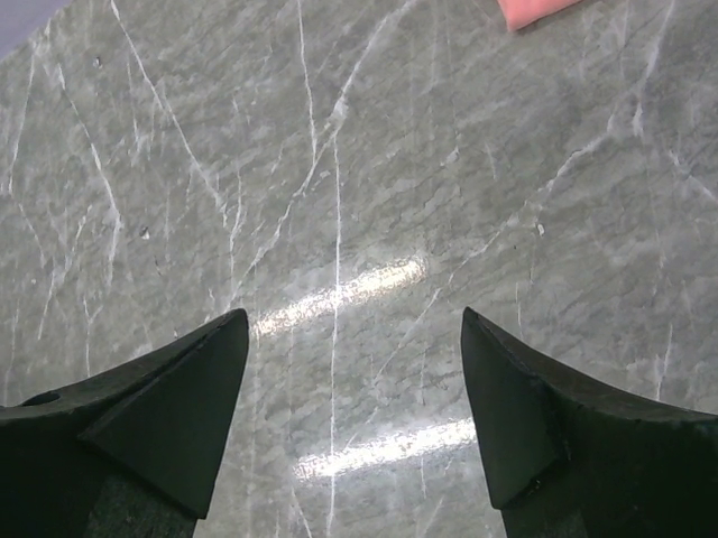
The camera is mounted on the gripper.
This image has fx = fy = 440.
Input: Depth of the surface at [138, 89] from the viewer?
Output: From where the picture was taken, the surface at [138, 89] is about 444 millimeters away.
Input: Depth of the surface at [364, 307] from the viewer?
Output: The surface at [364, 307] is at a depth of 353 millimeters.
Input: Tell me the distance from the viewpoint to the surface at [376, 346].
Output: The camera is separated from the surface at [376, 346] by 349 millimeters.
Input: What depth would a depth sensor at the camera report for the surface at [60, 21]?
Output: The camera depth at the surface at [60, 21] is 488 millimeters.
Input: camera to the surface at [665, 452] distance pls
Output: Seen from the camera, the surface at [665, 452] lies at a depth of 48 millimeters.
